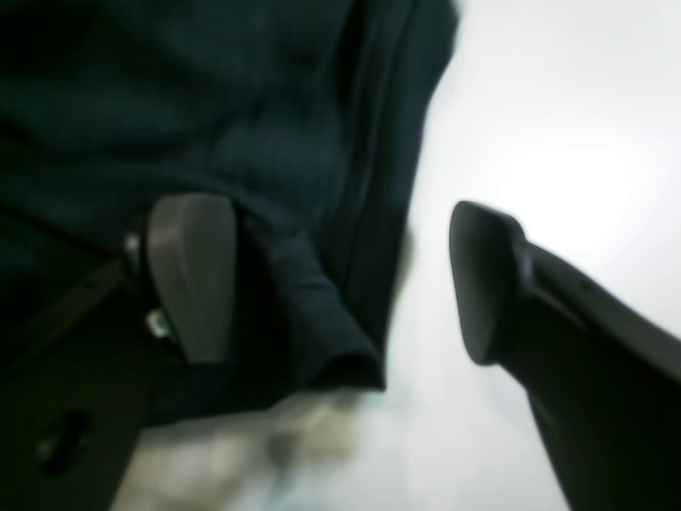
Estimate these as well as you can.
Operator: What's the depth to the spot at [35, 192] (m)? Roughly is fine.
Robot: About 0.11 m.
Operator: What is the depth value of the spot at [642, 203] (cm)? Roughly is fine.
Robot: About 13 cm.
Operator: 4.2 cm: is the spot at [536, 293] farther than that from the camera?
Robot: Yes.
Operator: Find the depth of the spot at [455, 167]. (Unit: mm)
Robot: About 126 mm.
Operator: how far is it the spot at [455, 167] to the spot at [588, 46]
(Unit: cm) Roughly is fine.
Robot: About 6 cm.
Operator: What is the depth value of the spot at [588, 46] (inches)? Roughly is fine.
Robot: About 5 in.
